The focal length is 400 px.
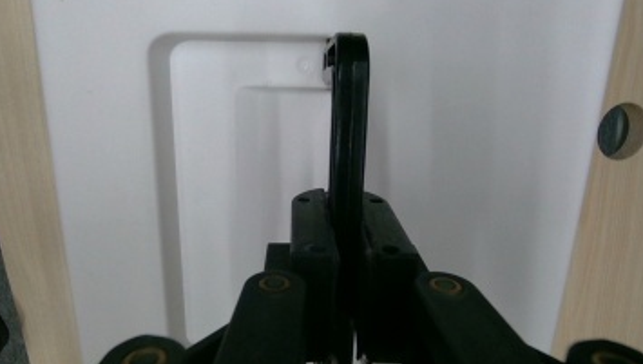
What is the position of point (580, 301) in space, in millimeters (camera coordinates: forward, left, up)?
(384, -244, -113)

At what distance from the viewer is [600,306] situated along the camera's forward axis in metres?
0.389

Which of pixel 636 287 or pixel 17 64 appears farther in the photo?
pixel 636 287

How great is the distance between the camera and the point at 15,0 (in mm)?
254

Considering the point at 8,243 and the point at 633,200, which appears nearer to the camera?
the point at 8,243

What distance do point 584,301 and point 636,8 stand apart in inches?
10.22

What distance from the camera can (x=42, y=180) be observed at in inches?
10.86

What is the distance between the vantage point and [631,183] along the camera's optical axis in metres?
0.372

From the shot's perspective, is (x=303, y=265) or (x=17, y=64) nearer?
(x=303, y=265)

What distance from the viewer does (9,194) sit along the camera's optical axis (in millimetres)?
273

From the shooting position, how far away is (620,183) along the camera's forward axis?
370 millimetres

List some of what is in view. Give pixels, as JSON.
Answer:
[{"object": "black handle", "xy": [348, 138]}]

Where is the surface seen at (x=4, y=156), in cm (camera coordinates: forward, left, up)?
(26.8, 22.9, 1.8)

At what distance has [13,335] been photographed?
91.2cm

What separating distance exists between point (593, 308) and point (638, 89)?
0.667ft

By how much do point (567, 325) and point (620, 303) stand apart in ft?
0.183

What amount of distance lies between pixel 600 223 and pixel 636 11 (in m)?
0.181

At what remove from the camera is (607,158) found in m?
0.363
